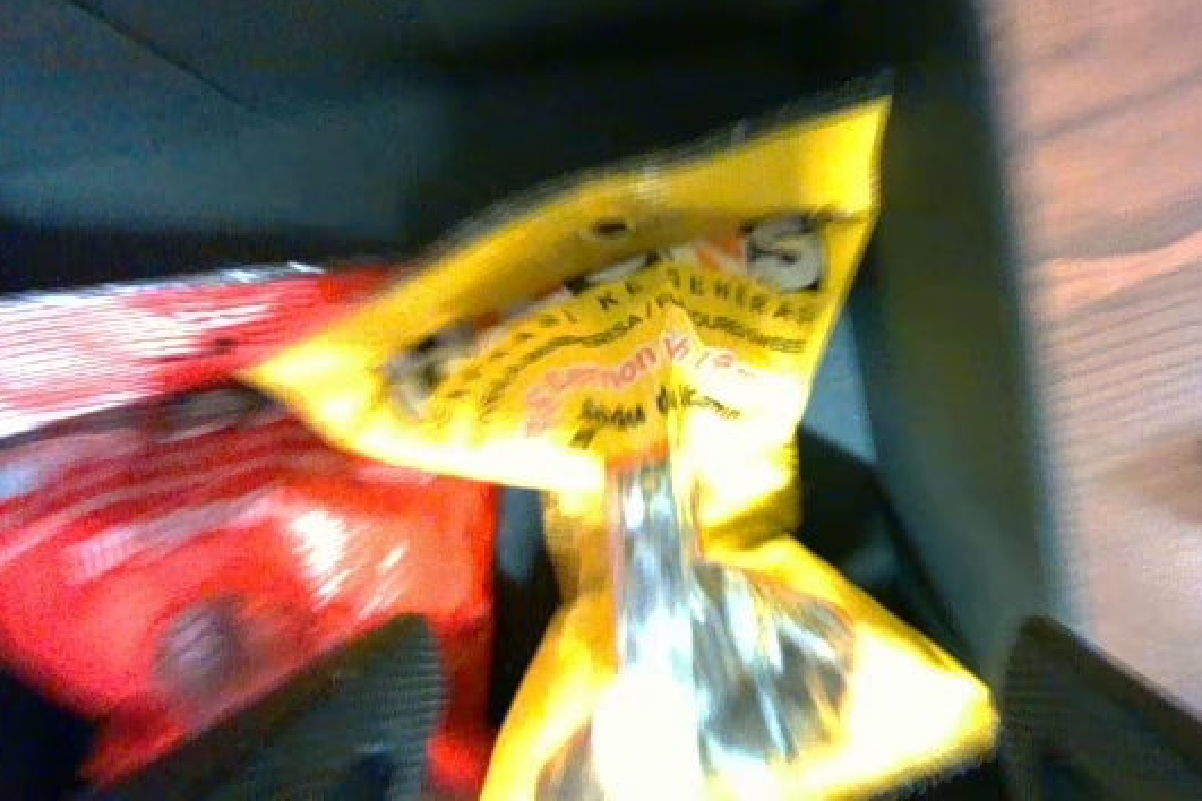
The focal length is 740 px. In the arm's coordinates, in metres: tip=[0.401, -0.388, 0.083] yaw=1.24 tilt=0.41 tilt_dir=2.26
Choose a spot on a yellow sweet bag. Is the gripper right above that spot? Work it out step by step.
Yellow sweet bag: pixel (610, 394)
Where the gripper would land: (631, 493)
Gap right in the picture ≈ -0.008 m
Gap up in the picture ≈ 0.028 m
Picture right, in the arm's axes = (cos(yaw), sin(yaw)) = (cos(1.24), sin(1.24)) = (0.325, 0.946)
Picture up, in the arm's axes = (-sin(yaw), cos(yaw)) = (-0.946, 0.325)
Move = gap right * picture right + gap up * picture up = -0.008 * (0.325, 0.946) + 0.028 * (-0.946, 0.325) = (-0.029, 0.002) m
New position = tip + move = (0.401, -0.388) + (-0.029, 0.002) = (0.372, -0.386) m
Distance to move = sqrt((-0.029)^2 + 0.002^2) = 0.029 m
Lined up (within 0.02 m)? 0.029 >= 0.02, so no
